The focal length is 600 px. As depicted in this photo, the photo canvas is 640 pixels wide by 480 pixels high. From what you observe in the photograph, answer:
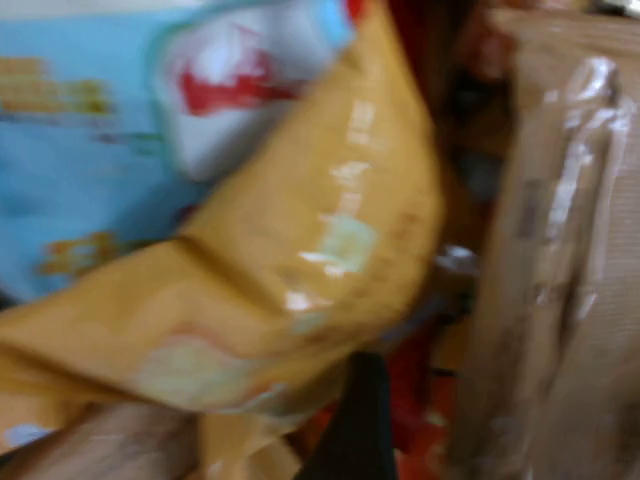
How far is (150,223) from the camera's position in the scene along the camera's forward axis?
0.342 feet

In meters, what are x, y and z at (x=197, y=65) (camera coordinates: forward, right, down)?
(0.087, -0.017, -0.026)

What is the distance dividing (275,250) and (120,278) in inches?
0.86

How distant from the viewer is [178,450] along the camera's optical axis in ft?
0.667

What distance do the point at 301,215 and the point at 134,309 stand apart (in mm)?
27

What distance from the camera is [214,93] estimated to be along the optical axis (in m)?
0.091

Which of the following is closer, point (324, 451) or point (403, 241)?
point (324, 451)

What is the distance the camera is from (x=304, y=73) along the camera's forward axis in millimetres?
97

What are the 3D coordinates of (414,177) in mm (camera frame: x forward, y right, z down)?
(99, 16, -12)

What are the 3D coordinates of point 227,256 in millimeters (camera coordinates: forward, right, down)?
(86, -13, 1)

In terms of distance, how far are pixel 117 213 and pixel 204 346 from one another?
2.9 cm

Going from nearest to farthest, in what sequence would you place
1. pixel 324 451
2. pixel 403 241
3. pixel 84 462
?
pixel 324 451
pixel 403 241
pixel 84 462

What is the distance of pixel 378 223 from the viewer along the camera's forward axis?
96 mm

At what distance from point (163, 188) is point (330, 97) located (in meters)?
0.032

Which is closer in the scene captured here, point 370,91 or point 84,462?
point 370,91

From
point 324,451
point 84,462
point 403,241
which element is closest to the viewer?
point 324,451

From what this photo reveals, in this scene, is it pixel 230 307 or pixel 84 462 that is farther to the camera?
pixel 84 462

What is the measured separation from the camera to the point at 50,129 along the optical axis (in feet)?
0.288

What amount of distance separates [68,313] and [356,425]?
0.042m

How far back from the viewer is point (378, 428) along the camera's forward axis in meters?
0.084

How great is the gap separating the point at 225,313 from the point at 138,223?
0.090 feet

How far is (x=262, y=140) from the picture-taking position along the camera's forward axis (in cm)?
10.0

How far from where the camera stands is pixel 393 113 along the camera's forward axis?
9.3 centimetres
